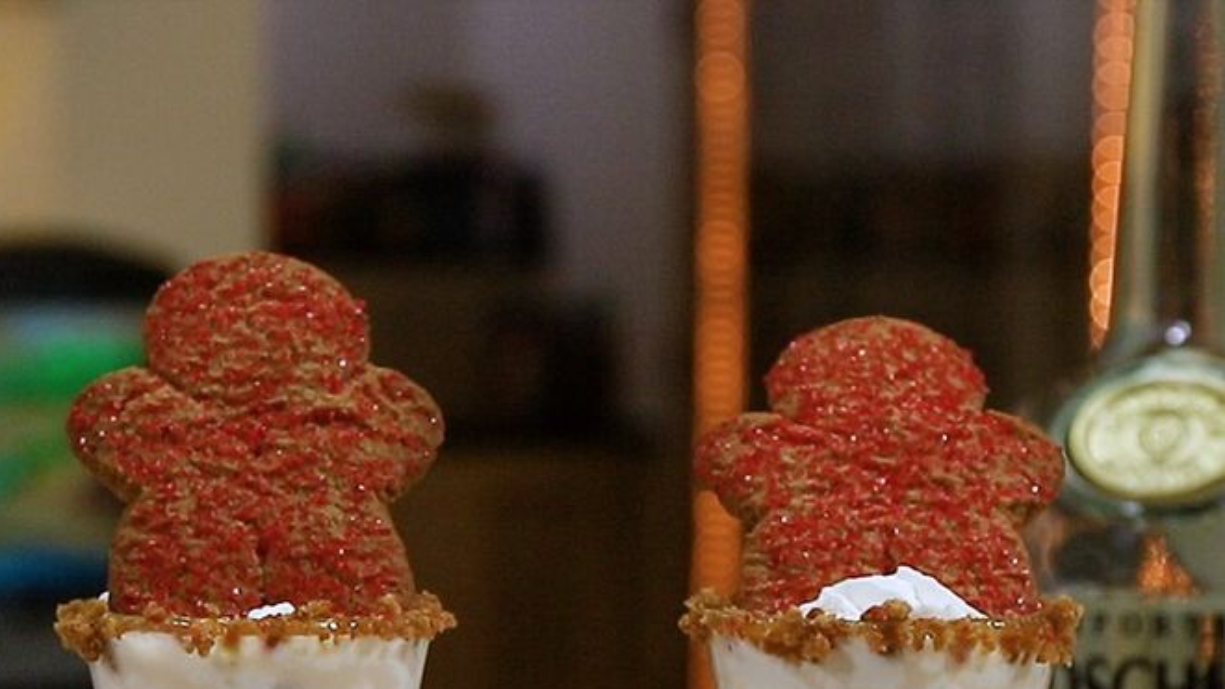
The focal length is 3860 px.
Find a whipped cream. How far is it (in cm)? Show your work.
Pixel: (891, 591)
Edges: (802, 604), (982, 613)
Span in pixels = √((982 - 802)² + (613 - 604)²) = 180 px
Physical span ≈ 2.6 cm
Distance from the camera = focal length × physical span / span in pixels = 3860 × 2.6 / 180 = 55.8 cm
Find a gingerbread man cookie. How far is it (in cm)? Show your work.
Pixel: (255, 446)
Edges: (255, 253), (255, 606)
Span in pixels = 606 - 253 = 353 px
Physical span ≈ 5.2 cm
Distance from the camera = focal length × physical span / span in pixels = 3860 × 5.2 / 353 = 56.9 cm
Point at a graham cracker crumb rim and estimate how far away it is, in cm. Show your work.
Pixel: (888, 630)
Edges: (680, 623), (1073, 637)
Span in pixels = √((1073 - 680)² + (637 - 623)²) = 393 px
Physical span ≈ 5.6 cm
Distance from the camera = focal length × physical span / span in pixels = 3860 × 5.6 / 393 = 55.0 cm
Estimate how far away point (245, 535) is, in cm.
56.1
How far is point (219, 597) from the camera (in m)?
0.561
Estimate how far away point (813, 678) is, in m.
0.548
